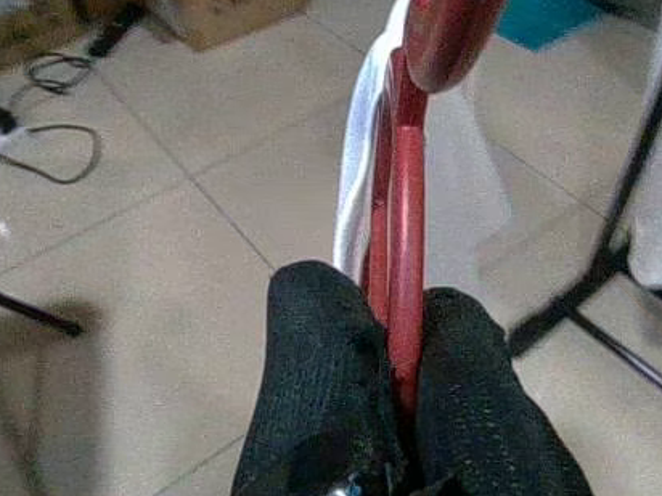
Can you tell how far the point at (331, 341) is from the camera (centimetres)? I'd estimate 7.3 centimetres.
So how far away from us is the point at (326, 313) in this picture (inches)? The point at (326, 313) sits about 3.1 inches away.
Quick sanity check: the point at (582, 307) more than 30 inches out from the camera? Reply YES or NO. YES.
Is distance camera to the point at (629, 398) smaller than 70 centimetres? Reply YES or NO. NO.
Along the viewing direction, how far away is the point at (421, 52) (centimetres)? 7.5 centimetres or so.
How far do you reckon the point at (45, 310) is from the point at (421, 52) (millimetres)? ~1204 millimetres
